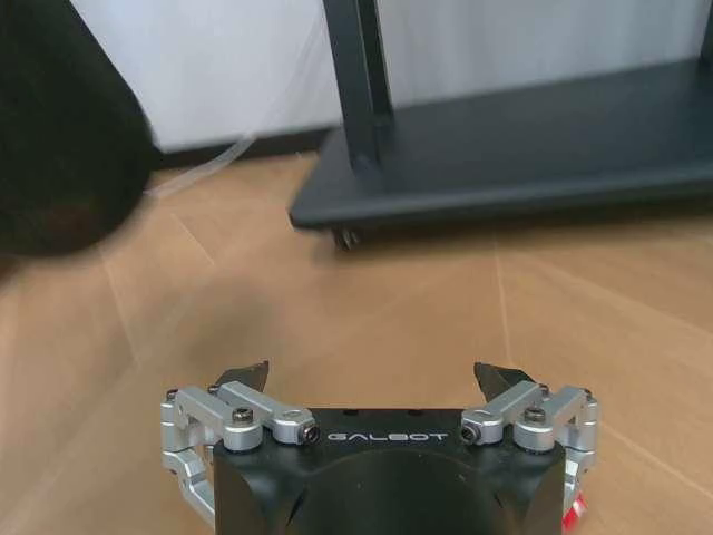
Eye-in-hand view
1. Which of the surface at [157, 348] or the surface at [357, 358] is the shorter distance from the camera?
the surface at [357, 358]
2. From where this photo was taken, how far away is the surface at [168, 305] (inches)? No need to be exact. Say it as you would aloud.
twenty-one inches
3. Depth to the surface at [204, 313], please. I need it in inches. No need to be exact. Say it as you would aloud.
twenty inches
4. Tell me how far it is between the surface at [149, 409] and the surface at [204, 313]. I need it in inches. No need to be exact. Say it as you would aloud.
five inches
